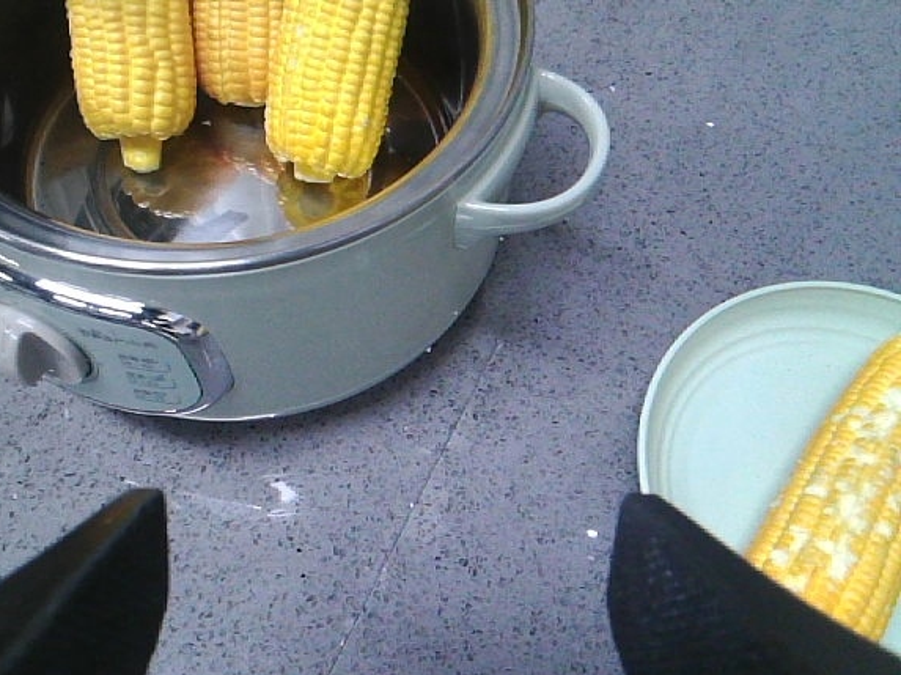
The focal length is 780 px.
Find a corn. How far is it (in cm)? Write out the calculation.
Pixel: (134, 54)
Edge pixels: (76, 88), (194, 78)
Size in the image = √((194 − 76)² + (88 − 78)²) = 118 px
Real size ≈ 4.6 cm
Depth = focal length × real size ÷ size in the image = 780 × 4.6 ÷ 118 = 30.4 cm
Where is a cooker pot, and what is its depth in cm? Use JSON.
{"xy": [263, 318], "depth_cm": 25.9}
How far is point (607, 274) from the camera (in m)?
0.403
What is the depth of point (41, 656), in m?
0.078
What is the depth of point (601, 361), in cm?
37.8
